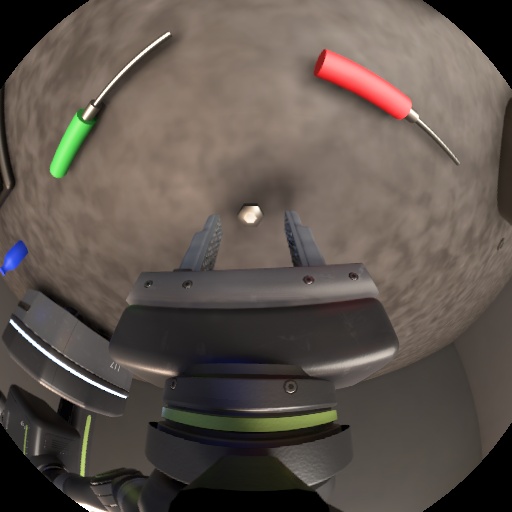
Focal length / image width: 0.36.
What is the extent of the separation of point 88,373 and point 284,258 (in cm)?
55.2

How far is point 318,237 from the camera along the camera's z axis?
0.649 feet

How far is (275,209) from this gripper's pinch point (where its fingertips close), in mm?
32

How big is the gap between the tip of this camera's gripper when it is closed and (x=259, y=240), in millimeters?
43

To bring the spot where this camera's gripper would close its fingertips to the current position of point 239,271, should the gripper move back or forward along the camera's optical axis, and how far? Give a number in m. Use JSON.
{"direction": "back", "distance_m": 0.083}

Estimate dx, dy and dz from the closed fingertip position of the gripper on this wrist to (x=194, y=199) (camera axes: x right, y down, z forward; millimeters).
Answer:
(-58, -26, 8)

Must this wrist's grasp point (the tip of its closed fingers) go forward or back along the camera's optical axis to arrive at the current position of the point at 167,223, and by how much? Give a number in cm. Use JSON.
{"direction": "forward", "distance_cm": 2.4}

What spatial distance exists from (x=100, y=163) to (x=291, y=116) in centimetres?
20.1

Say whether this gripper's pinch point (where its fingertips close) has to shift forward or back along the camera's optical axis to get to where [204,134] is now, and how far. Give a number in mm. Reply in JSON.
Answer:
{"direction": "back", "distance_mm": 31}

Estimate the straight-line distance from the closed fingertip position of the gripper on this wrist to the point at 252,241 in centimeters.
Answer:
4.3

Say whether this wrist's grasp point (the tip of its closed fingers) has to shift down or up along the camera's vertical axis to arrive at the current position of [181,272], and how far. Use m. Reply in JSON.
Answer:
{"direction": "down", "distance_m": 0.038}

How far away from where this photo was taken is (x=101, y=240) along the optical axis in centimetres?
19.6

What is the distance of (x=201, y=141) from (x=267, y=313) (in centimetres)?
14.9

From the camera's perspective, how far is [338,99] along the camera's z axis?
0.348ft

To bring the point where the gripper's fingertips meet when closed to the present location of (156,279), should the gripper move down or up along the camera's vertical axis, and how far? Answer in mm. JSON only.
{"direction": "down", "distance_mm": 41}

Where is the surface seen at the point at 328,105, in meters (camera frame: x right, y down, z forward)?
(0.062, -0.128, 0.111)

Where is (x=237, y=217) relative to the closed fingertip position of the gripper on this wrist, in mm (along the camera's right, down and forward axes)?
(-16, -9, 22)

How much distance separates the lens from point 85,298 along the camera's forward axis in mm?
295

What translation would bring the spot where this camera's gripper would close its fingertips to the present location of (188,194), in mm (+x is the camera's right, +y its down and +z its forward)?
(-63, -30, 5)

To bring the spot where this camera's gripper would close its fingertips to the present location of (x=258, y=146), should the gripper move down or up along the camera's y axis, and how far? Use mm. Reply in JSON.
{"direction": "up", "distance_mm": 64}
